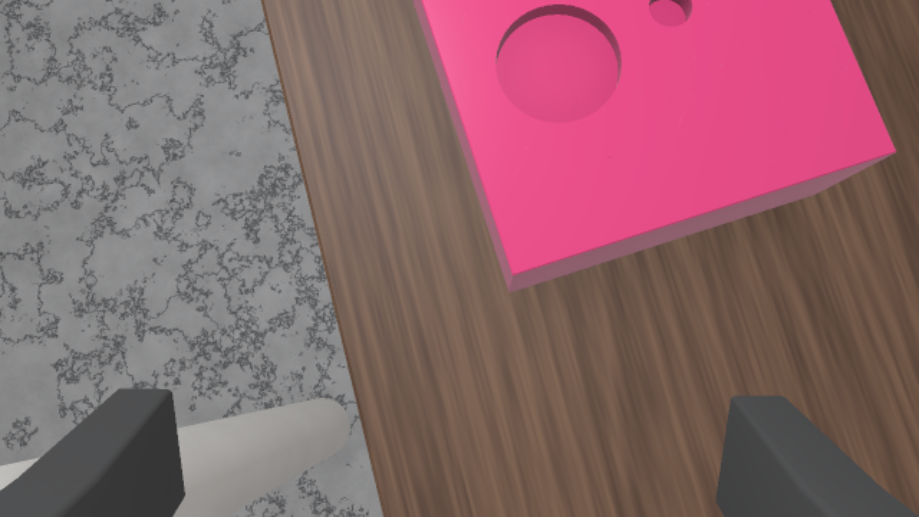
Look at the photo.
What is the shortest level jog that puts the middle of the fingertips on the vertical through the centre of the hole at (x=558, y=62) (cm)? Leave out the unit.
13
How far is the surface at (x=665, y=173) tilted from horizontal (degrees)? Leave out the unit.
0
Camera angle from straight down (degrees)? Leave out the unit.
9
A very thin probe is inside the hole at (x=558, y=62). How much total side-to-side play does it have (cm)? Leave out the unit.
5
